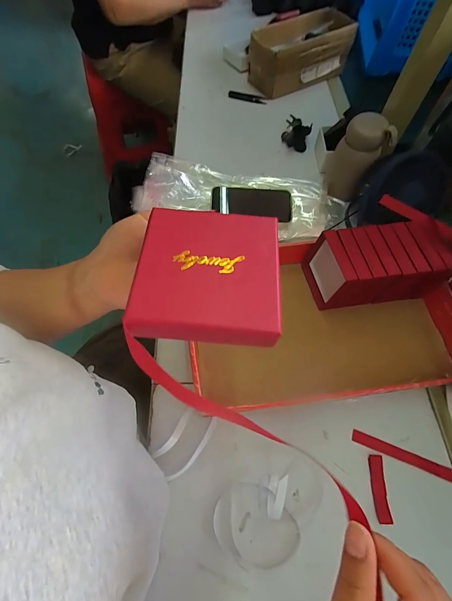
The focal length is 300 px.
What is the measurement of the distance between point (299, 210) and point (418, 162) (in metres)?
0.19

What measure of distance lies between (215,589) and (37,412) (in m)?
0.30

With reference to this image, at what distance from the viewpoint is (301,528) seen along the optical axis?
36.1 cm

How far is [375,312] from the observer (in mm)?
497

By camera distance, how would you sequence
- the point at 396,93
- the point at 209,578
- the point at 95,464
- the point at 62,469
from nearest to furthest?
the point at 62,469
the point at 95,464
the point at 209,578
the point at 396,93

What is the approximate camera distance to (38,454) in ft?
0.62

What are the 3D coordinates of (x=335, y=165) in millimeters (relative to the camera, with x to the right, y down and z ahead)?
(216, -267, 585)

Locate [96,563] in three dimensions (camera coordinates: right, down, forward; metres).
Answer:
(-0.078, 0.159, 0.182)

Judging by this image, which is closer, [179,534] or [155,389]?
[179,534]

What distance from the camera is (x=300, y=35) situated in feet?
2.71

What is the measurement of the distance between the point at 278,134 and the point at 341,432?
64.7 cm

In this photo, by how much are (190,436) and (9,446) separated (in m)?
0.25

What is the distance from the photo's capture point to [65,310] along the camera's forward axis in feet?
0.86

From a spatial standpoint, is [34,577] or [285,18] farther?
[285,18]

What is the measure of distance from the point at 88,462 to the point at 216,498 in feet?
0.71

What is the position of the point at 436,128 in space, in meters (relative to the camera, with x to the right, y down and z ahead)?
(0.383, -0.313, 0.541)

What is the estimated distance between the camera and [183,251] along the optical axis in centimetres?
18.8

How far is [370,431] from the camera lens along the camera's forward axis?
16.20 inches

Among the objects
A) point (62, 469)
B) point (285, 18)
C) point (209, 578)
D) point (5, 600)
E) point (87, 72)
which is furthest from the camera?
point (87, 72)

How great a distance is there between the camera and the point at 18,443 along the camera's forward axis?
0.606 ft

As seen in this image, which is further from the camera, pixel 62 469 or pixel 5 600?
pixel 62 469

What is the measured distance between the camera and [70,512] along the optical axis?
0.610 feet

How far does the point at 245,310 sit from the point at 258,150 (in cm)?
69.9
